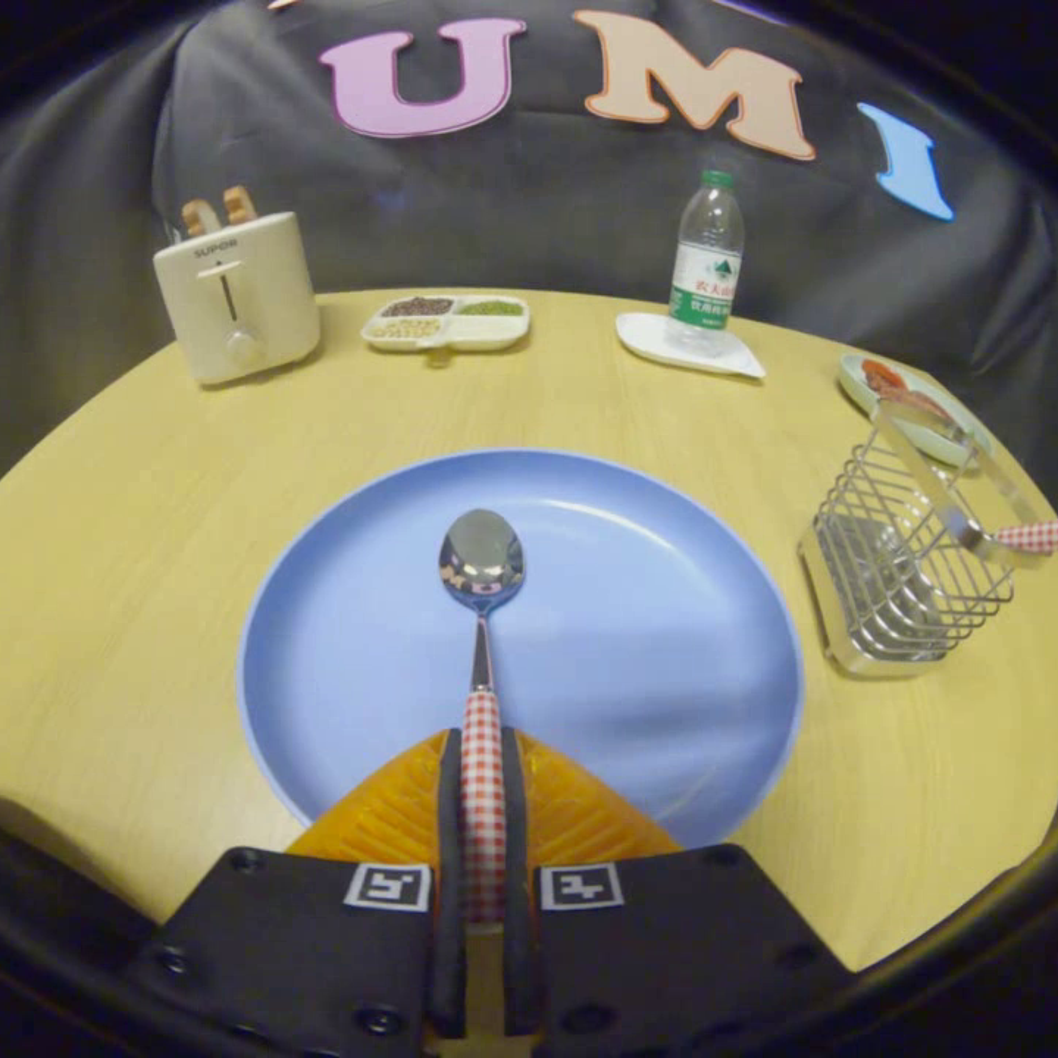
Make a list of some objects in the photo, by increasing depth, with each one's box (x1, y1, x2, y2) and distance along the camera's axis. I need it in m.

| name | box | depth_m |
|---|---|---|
| blue round plate | [238, 450, 804, 846] | 0.185 |
| white toaster | [154, 212, 320, 385] | 0.308 |
| plastic water bottle | [667, 169, 744, 353] | 0.311 |
| white divided plate | [361, 294, 530, 351] | 0.393 |

